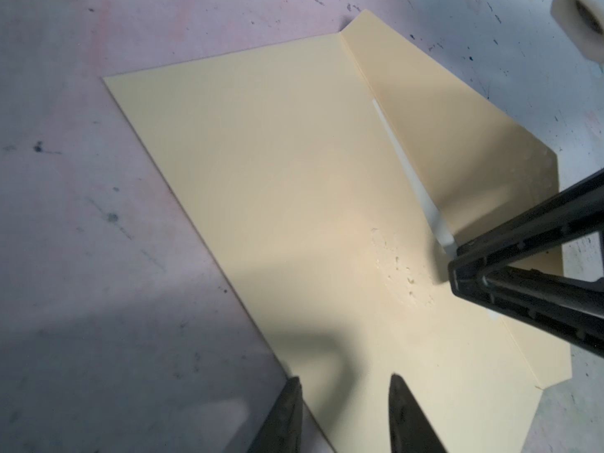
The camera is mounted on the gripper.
To grasp the thin pale strip at (408,171), the jaws have to slide right.
The fingertips would draw level with the thin pale strip at (408,171) after a forward move of 85 mm.
